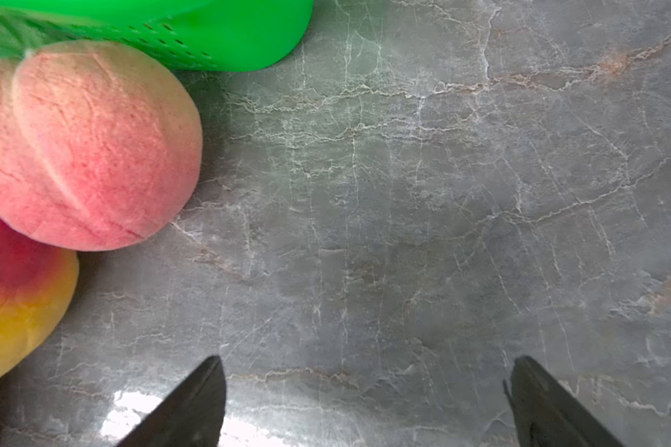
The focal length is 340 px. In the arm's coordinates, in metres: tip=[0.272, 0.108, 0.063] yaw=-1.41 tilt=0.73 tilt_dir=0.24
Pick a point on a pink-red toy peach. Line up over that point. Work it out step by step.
Pink-red toy peach: at (75, 124)
Spot straight below the gripper: (373, 345)
Offset right in the picture ≈ -0.091 m
Offset up in the picture ≈ 0.068 m
Picture right, in the arm's axes = (cos(yaw), sin(yaw)) = (cos(-1.41), sin(-1.41)) = (0.160, -0.987)
Picture up, in the arm's axes = (-sin(yaw), cos(yaw)) = (0.987, 0.160)
Move = offset right × picture right + offset up × picture up = -0.091 × (0.160, -0.987) + 0.068 × (0.987, 0.160) = (0.053, 0.101) m
Goal = tip + move = (0.272, 0.108) + (0.053, 0.101) = (0.325, 0.209) m
Distance to move = √(0.053² + 0.101²) = 0.114 m
Already lined up (within 0.02 m)? 0.114 ≥ 0.02, so no
